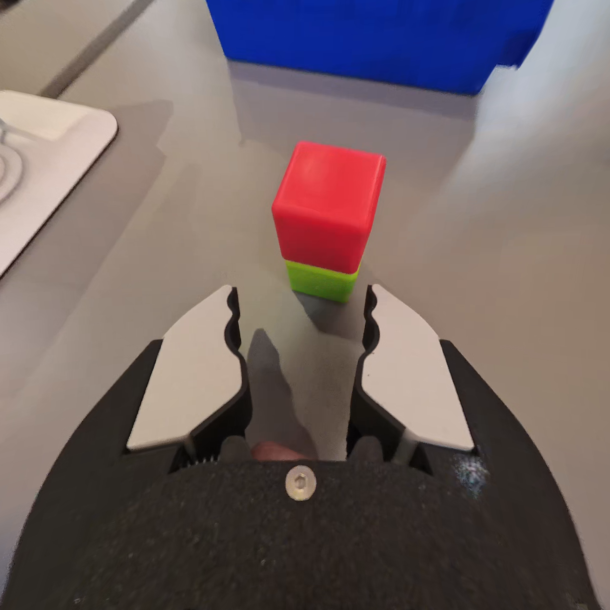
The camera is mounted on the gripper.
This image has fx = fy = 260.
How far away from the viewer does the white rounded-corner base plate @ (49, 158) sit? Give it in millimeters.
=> 229 mm.
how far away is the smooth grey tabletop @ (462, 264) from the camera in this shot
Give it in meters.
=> 0.184 m.
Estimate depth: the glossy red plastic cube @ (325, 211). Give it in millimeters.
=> 102 mm.
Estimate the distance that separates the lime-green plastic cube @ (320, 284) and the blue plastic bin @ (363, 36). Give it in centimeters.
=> 23.9 cm.
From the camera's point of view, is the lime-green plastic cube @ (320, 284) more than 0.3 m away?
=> No.
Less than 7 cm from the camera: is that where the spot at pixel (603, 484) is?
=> No.
